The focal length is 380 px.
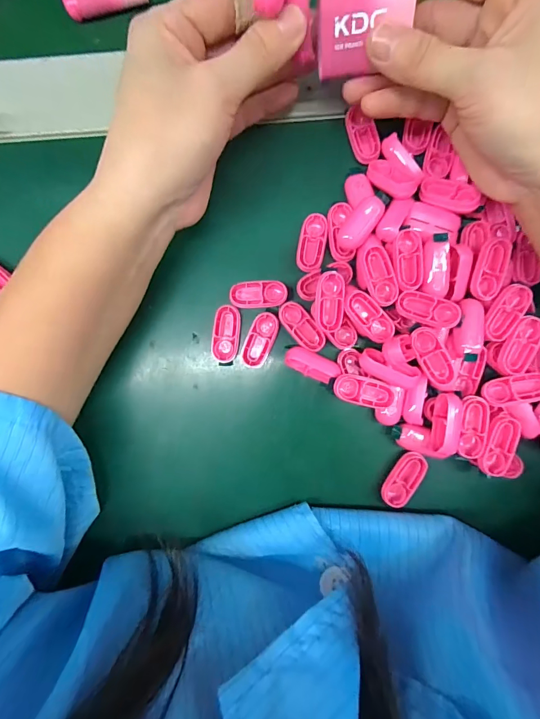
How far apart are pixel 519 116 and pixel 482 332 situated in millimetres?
107

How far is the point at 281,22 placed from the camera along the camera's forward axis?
0.522 feet

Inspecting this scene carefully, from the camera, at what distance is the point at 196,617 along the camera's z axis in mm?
189

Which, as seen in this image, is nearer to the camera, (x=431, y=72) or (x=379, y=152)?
(x=431, y=72)

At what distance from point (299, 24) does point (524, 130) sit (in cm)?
10.6

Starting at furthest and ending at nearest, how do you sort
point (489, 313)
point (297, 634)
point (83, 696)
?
point (489, 313) > point (297, 634) > point (83, 696)

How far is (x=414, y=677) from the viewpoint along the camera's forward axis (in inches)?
6.96

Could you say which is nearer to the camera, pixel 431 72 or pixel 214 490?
pixel 431 72

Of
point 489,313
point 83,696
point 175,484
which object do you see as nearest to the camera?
point 83,696

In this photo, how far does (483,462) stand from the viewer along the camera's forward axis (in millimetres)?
220

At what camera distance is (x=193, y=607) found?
19.3 cm

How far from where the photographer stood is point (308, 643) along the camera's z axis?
171 mm

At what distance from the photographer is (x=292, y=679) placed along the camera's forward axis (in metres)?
0.16

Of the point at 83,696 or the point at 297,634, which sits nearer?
the point at 83,696

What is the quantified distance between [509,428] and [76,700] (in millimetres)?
232

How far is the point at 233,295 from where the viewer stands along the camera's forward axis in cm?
22.6

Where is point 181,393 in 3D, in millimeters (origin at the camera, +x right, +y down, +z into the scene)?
(-55, 21, 240)

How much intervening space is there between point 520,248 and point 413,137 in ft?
0.30

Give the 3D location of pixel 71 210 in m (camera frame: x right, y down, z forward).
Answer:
(-0.087, -0.066, 0.165)

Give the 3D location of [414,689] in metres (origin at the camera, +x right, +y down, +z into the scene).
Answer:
(0.063, 0.143, 0.174)

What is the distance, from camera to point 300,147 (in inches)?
9.67

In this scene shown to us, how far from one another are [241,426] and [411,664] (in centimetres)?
14.1

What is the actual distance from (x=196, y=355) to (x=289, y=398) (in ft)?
0.21
